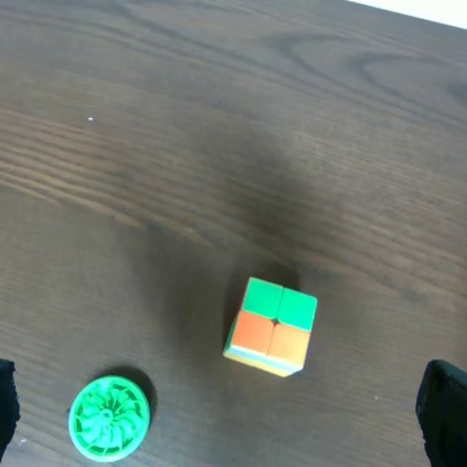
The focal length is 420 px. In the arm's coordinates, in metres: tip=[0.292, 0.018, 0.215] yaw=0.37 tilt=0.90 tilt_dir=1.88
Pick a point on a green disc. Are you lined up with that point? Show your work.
Green disc: pixel (109, 417)
Going straight down, the gripper lands at: (184, 417)
Gap right in the image ≈ -0.048 m
Gap up in the image ≈ -0.001 m
Image right, in the arm's axes = (cos(yaw), sin(yaw)) = (cos(0.37), sin(0.37)) = (0.932, 0.362)
Image up, in the arm's axes = (-sin(yaw), cos(yaw)) = (-0.362, 0.932)
Move = gap right × image right + gap up × image up = -0.048 × (0.932, 0.362) + (-0.001) × (-0.362, 0.932) = (-0.044, -0.018) m
New position = tip + move = (0.292, 0.018) + (-0.044, -0.018) = (0.248, 0.000) m
Distance to move = √((-0.044)² + (-0.018)²) = 0.048 m
Lined up (within 0.02 m)? 0.048 ≥ 0.02, so no
